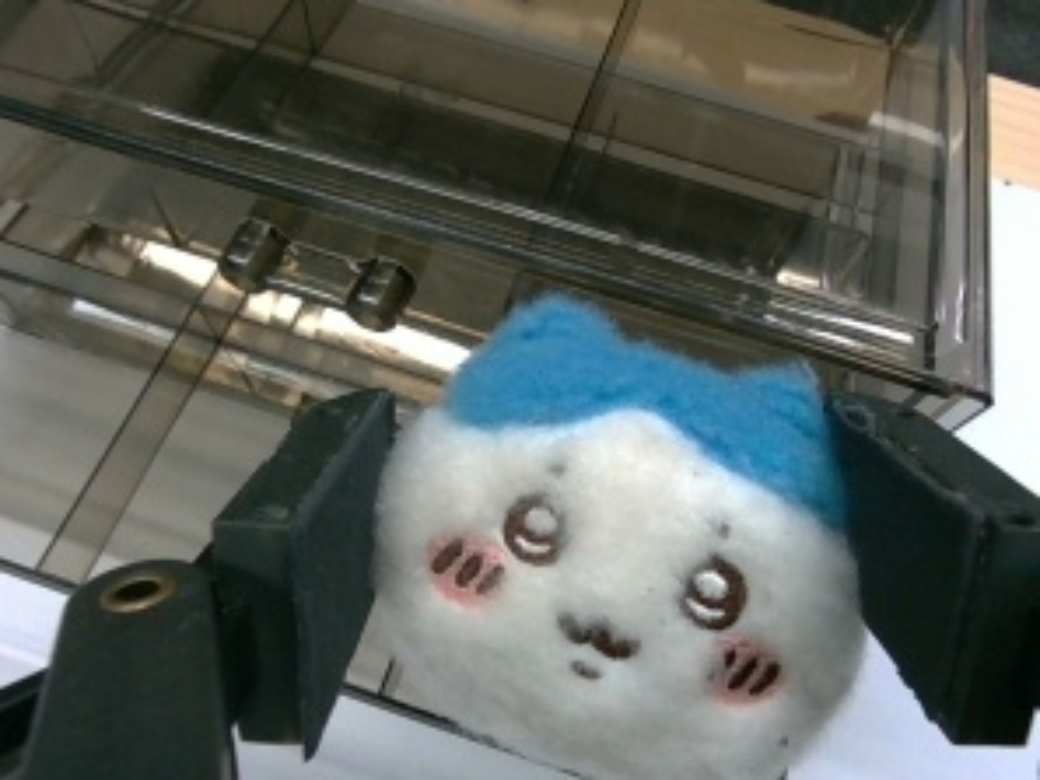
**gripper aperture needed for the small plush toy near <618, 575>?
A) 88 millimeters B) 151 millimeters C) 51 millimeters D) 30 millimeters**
C) 51 millimeters

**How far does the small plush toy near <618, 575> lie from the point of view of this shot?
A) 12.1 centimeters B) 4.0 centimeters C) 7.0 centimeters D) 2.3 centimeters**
C) 7.0 centimeters

